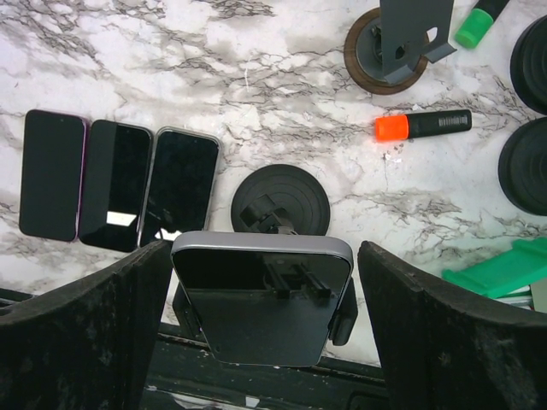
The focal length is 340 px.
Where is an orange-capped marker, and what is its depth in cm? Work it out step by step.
Location: (424, 124)
Opposite edges: (375, 130), (471, 120)
Apparent size = √((471 − 375)² + (130 − 120)²) = 97 px
Actual size ≈ 10.8 cm
Depth = focal length × actual size / apparent size = 340 × 10.8 / 97 = 37.9 cm
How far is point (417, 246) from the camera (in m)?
0.39
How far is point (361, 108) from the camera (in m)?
0.38
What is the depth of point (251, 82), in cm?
37.6
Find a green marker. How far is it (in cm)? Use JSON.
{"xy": [466, 38], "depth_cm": 35.6}
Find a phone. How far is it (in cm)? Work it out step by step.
Location: (54, 143)
Opposite edges: (45, 237), (56, 113)
Apparent size = √((56 − 45)² + (237 − 113)²) = 124 px
Actual size ≈ 14.4 cm
Depth = focal length × actual size / apparent size = 340 × 14.4 / 124 = 39.5 cm
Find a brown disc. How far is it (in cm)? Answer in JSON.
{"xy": [365, 81], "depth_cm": 36.7}
